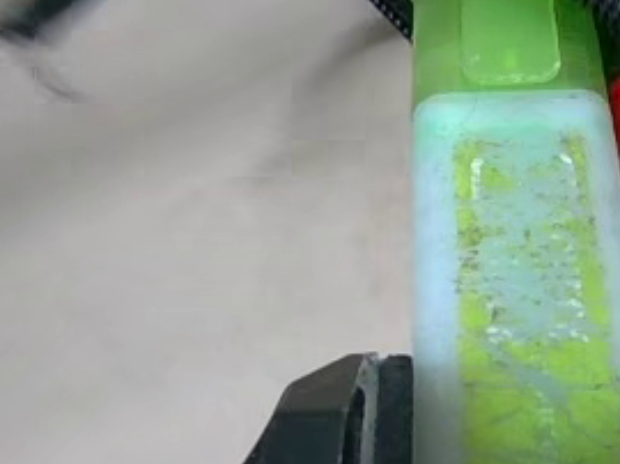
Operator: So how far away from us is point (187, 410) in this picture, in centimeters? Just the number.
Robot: 17.1
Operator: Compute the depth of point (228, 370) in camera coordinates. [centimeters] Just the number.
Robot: 17.2
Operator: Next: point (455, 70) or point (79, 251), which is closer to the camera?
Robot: point (455, 70)
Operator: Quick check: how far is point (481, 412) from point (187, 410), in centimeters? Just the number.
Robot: 9.7
